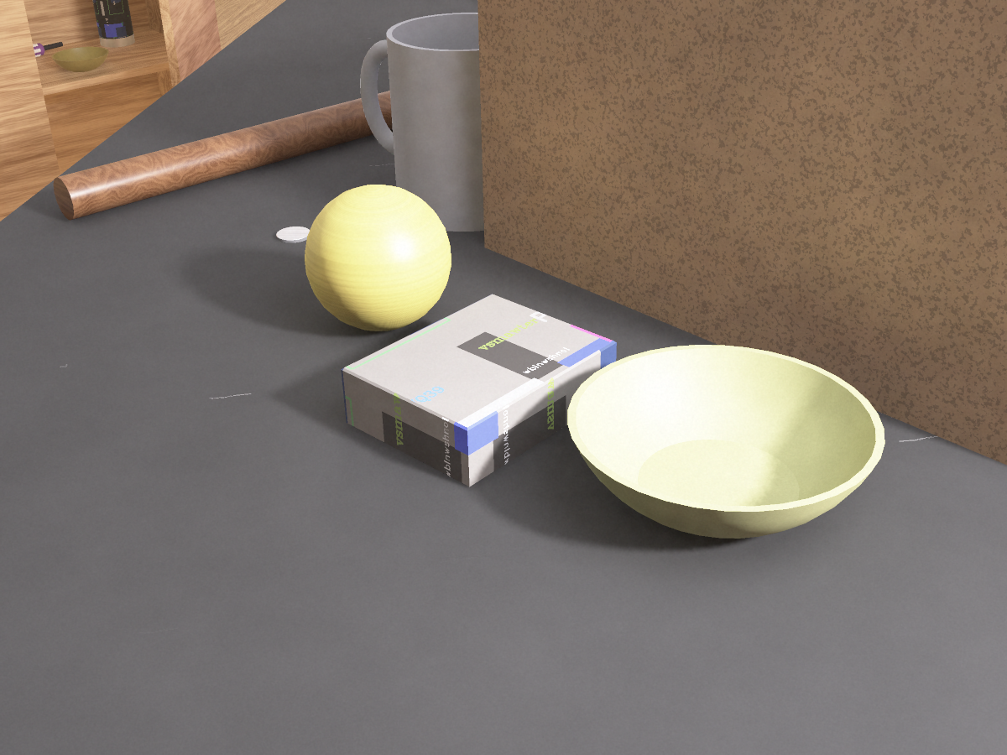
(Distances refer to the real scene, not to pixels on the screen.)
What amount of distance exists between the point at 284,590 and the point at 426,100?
316 mm

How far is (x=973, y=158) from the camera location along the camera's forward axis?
0.43 meters

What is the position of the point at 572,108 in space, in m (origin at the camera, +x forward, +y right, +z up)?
(0.562, 0.032, 0.124)

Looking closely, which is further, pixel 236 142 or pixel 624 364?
pixel 236 142

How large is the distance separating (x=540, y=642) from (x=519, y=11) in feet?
1.02

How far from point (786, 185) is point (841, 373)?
8.1 cm

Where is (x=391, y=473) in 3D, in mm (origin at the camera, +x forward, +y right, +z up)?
(465, -43, -37)

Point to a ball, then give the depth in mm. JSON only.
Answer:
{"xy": [378, 257], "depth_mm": 524}

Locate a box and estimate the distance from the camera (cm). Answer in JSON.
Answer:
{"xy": [473, 386], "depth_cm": 46.9}

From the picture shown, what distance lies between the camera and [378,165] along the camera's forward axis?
75.9 centimetres

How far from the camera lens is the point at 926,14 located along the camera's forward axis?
1.382 feet

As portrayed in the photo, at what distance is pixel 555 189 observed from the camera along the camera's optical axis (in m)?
0.59

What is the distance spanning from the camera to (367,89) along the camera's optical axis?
707 millimetres

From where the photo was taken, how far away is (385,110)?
2.611 ft

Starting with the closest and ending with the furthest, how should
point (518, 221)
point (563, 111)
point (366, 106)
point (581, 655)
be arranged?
1. point (581, 655)
2. point (563, 111)
3. point (518, 221)
4. point (366, 106)

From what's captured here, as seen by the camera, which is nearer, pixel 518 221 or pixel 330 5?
pixel 518 221

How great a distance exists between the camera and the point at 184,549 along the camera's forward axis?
1.400 ft

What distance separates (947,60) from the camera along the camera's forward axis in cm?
42.2

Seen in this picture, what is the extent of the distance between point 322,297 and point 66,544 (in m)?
0.17
